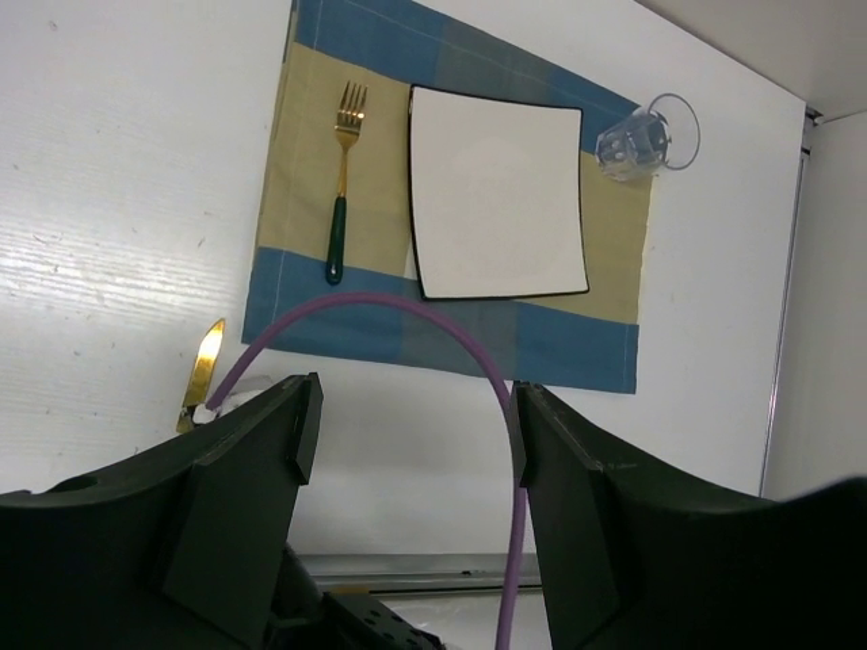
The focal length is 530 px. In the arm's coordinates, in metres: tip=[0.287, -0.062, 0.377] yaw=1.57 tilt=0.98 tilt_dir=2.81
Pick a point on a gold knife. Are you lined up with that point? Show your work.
Gold knife: at (209, 351)
Spot straight below the gripper: (249, 355)
Offset right in the picture ≈ -0.034 m
Offset up in the picture ≈ 0.003 m
Picture right, in the arm's axes = (cos(yaw), sin(yaw)) = (cos(1.57), sin(1.57)) = (0.001, 1.000)
Picture up, in the arm's axes = (-sin(yaw), cos(yaw)) = (-1.000, 0.001)
Move = offset right · picture right + offset up · picture up = -0.034 · (0.001, 1.000) + 0.003 · (-1.000, 0.001) = (-0.003, -0.034) m
Target = tip + move = (0.287, -0.062) + (-0.003, -0.034) = (0.284, -0.096) m
Length of the move = √((-0.003)² + (-0.034)²) = 0.034 m
Lined up (within 0.02 m)? 0.034 ≥ 0.02, so no
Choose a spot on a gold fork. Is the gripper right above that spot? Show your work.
Gold fork: at (350, 114)
Spot straight below the gripper: (249, 355)
Offset right in the picture ≈ 0.086 m
Offset up in the picture ≈ 0.231 m
Picture right, in the arm's axes = (cos(yaw), sin(yaw)) = (cos(1.57), sin(1.57)) = (0.001, 1.000)
Picture up, in the arm's axes = (-sin(yaw), cos(yaw)) = (-1.000, 0.001)
Move = offset right · picture right + offset up · picture up = 0.086 · (0.001, 1.000) + 0.231 · (-1.000, 0.001) = (-0.231, 0.086) m
Target = tip + move = (0.287, -0.062) + (-0.231, 0.086) = (0.056, 0.024) m
Length of the move = √((-0.231)² + 0.086²) = 0.246 m
Lined up (within 0.02 m)? 0.246 ≥ 0.02, so no
